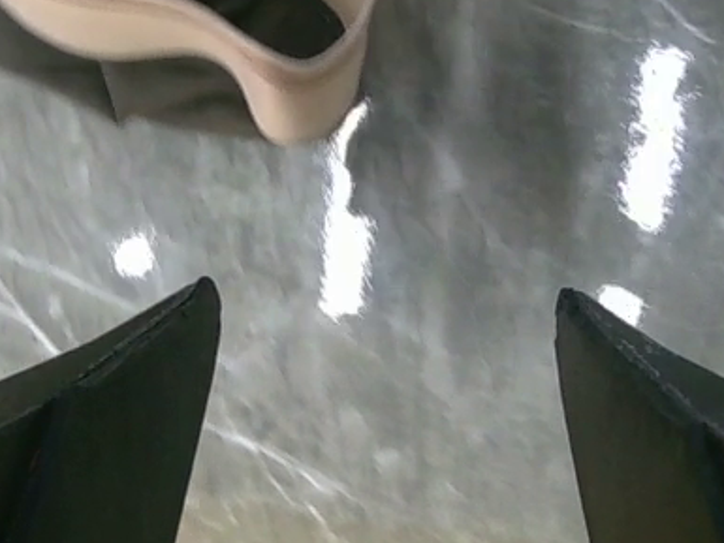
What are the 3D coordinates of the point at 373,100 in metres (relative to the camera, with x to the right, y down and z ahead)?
(0.003, -0.048, 0.203)

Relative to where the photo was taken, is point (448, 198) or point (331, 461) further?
point (331, 461)

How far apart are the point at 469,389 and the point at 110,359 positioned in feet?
0.470

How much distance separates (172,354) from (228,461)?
0.141 metres

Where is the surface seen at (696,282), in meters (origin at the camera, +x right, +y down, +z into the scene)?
(0.096, 0.003, 0.204)

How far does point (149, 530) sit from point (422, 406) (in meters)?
0.128

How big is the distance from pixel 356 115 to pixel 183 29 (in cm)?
6.6

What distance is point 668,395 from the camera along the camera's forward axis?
0.090 m

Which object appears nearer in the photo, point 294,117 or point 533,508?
point 294,117

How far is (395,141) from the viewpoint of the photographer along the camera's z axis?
0.206 metres

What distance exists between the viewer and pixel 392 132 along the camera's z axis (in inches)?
8.07

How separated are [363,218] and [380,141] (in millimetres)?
24

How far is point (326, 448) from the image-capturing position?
24.8 centimetres

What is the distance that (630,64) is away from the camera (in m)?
0.186

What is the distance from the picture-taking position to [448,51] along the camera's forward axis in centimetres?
19.4

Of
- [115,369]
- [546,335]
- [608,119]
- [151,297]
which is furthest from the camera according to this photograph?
[151,297]

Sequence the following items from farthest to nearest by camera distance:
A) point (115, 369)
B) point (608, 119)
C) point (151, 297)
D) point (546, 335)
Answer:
point (151, 297)
point (546, 335)
point (608, 119)
point (115, 369)

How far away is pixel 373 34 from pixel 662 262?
10.3 cm

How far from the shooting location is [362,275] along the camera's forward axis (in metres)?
0.223

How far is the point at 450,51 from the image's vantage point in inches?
7.63

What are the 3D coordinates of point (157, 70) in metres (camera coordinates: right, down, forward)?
(-0.051, -0.051, 0.186)

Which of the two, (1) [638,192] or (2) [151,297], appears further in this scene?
(2) [151,297]

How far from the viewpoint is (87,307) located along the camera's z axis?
0.806ft
